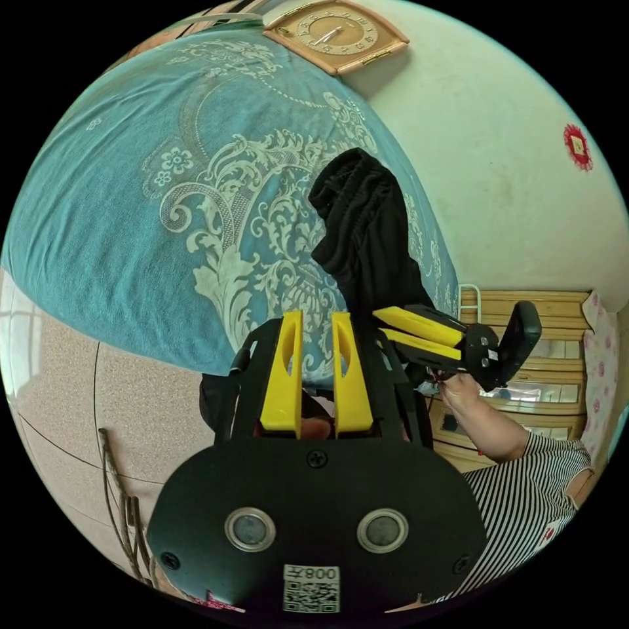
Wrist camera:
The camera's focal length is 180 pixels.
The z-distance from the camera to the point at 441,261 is 0.807 m.
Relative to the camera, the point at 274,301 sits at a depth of 0.191 m.
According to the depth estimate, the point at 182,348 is 0.137 m from the camera.
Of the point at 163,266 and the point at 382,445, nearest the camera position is the point at 382,445.
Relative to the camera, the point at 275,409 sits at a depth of 0.066 m.
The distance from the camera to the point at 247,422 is 0.061 m.
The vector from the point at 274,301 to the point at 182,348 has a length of 0.102 m.
